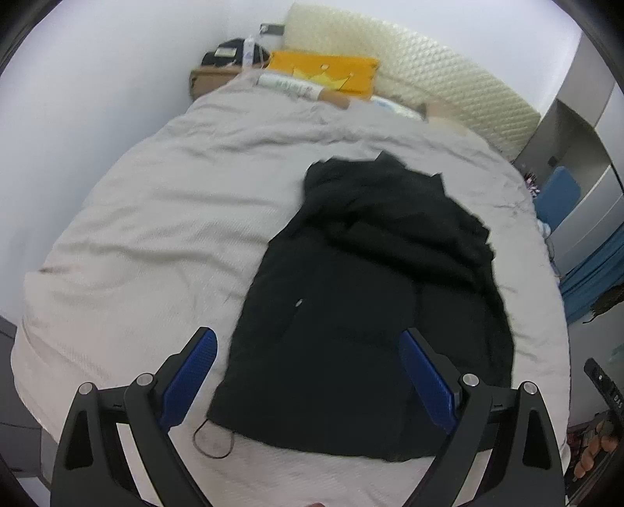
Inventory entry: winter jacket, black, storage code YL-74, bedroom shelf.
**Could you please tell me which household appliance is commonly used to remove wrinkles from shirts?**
A clothes iron.

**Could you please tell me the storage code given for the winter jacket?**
The storage code is YL-74.

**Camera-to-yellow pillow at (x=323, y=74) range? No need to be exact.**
109 centimeters

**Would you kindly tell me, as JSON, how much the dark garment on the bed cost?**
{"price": null, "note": "The price cannot be told from the photo."}

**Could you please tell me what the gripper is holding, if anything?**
The gripper is open and does not appear to be holding anything.

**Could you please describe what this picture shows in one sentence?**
A dark garment is spread out on a bed with a wrinkled pale cover and a quilted headboard, with an open two-fingered gripper with blue pads in the foreground.

